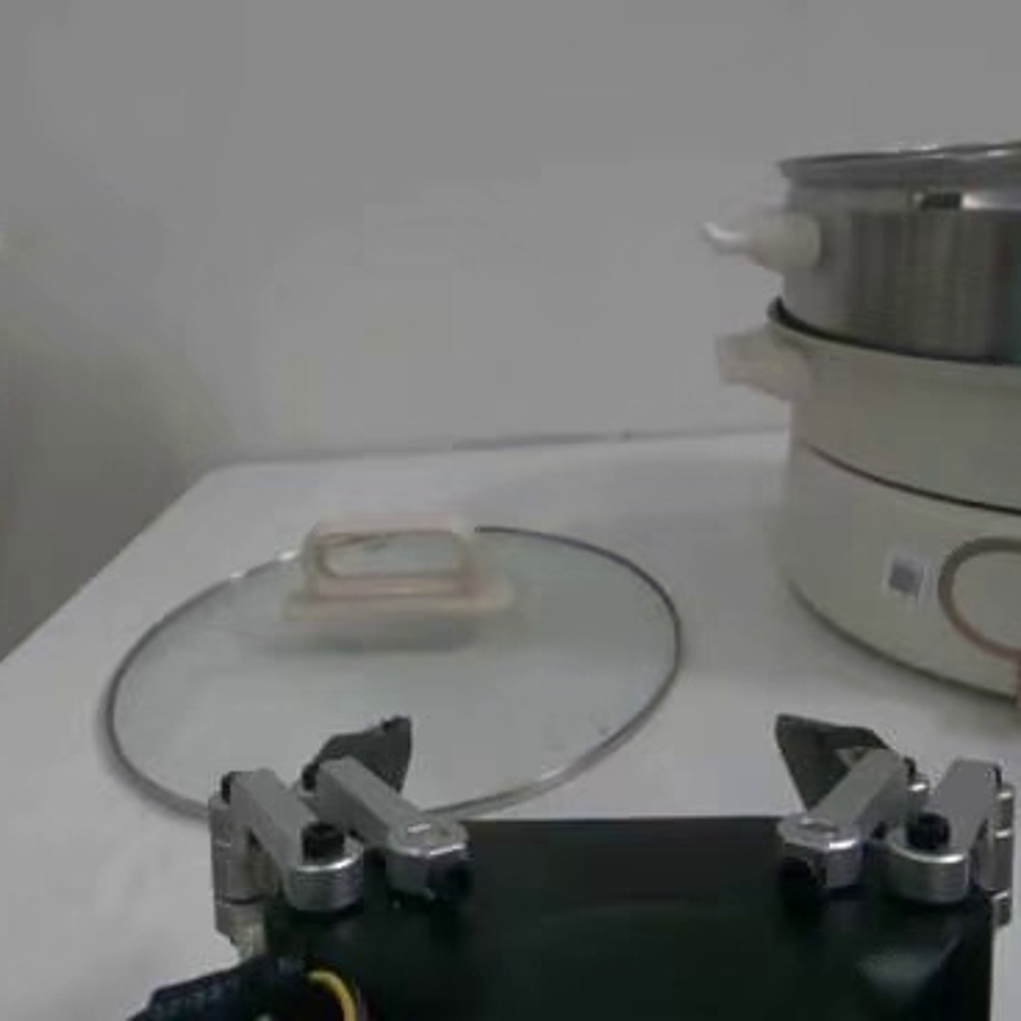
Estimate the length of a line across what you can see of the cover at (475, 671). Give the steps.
Real size: about 28.1 cm
Edges: (117, 671), (675, 671)
Apparent size = 675 - 117 = 558 px
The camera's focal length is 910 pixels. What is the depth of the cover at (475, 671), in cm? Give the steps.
Depth = focal length * real size / apparent size = 910 * 28.1 / 558 = 45.8 cm
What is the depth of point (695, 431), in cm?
77.8
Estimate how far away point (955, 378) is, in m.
0.342
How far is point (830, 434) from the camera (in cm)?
41.2
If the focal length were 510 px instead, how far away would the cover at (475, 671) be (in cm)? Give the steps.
Depth = focal length * real size / apparent size = 510 * 28.1 / 558 = 25.7 cm
